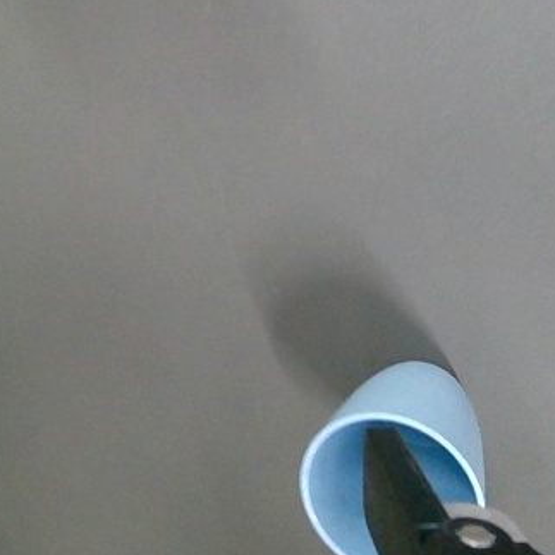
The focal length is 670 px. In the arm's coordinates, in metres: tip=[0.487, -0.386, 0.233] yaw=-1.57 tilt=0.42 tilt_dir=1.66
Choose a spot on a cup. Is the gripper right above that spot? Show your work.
Cup: pixel (416, 397)
Where the gripper would land: (362, 281)
Gap right in the image: about 0.041 m
Gap up in the image: about -0.032 m
Image right, in the arm's axes = (cos(yaw), sin(yaw)) = (cos(-1.57), sin(-1.57)) = (0.001, -1.000)
Image up, in the arm's axes = (-sin(yaw), cos(yaw)) = (1.000, 0.001)
Move = gap right * image right + gap up * image up = 0.041 * (0.001, -1.000) + (-0.032) * (1.000, 0.001) = (-0.032, -0.041) m
New position = tip + move = (0.487, -0.386) + (-0.032, -0.041) = (0.455, -0.427) m
Distance to move = sqrt((-0.032)^2 + (-0.041)^2) = 0.052 m
Lined up (within 0.02 m)? 0.052 >= 0.02, so no
